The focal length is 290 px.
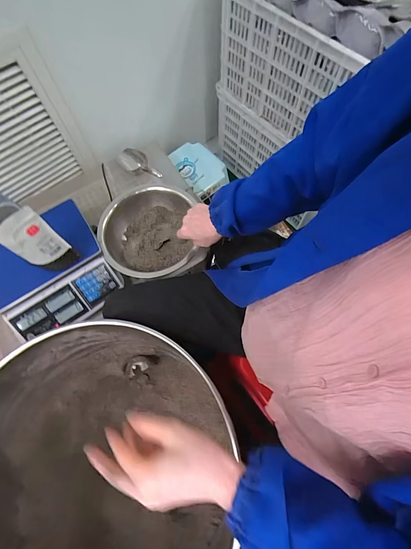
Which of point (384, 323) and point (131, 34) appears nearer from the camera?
point (384, 323)

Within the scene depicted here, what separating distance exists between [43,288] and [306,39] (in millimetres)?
879

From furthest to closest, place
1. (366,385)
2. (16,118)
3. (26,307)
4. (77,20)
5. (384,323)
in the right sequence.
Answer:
(77,20) > (16,118) > (26,307) > (366,385) > (384,323)

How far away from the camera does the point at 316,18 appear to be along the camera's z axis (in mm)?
672

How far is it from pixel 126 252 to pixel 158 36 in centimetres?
75.6

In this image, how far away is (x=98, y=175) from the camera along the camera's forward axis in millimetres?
1027

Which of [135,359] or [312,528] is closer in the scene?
[312,528]

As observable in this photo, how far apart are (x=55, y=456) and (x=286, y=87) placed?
119.2 centimetres

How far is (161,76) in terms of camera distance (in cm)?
115.0

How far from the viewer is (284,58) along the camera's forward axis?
0.78 metres

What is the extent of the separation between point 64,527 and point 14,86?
1061mm

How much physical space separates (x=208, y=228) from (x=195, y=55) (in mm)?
850

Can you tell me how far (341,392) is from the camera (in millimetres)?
304

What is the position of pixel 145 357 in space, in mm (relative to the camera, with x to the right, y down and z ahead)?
(-170, 231, 830)

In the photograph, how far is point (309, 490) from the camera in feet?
1.06

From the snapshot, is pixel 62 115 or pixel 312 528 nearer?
pixel 312 528

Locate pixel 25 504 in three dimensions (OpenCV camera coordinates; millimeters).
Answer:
(-423, 537, 710)

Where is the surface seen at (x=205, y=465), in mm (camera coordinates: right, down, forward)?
(0, 197, 314)

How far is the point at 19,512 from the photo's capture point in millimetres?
693

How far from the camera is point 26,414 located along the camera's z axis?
2.277 ft

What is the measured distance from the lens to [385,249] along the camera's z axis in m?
0.23

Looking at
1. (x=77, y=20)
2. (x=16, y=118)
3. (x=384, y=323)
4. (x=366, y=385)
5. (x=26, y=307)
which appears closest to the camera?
(x=384, y=323)

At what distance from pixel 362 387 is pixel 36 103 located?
3.099 ft
